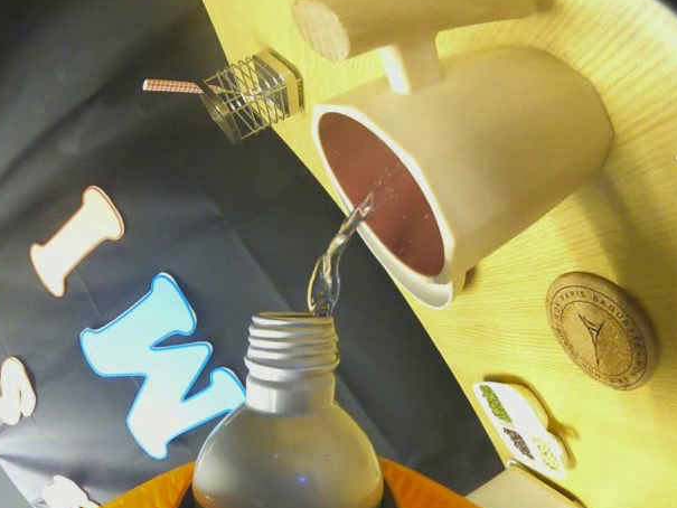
[INFO] nearest to cam (the cup at pixel [457, 162]|the coaster at pixel [601, 330]): cup
[INFO] distance from camera to the bottle at pixel [287, 502] (inches): 3.0
[INFO] measured distance the spot at [477, 348] to the coaster at pixel [601, 330] (inches): 8.4
[INFO] the bottle at pixel [287, 502] to the cup at pixel [457, 162] dist (inches): 4.6
[INFO] farther object (the spot at [196, 154] | the spot at [389, 208]): spot at [196, 154]
[INFO] the spot at [336, 502] observed depth (inches): 3.1
